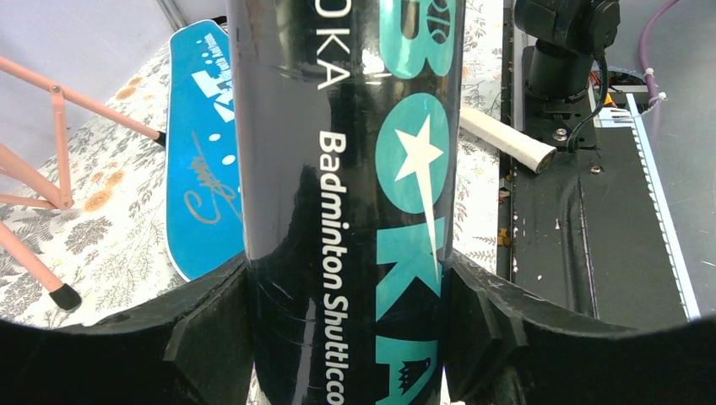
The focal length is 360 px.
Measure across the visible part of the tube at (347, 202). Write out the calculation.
True size: about 5.5 cm
Endpoints: (242, 202), (452, 202)
Apparent size = 452 - 242 = 210 px
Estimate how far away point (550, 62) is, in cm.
39.0
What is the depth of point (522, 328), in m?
0.074
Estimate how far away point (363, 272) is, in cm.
8.6
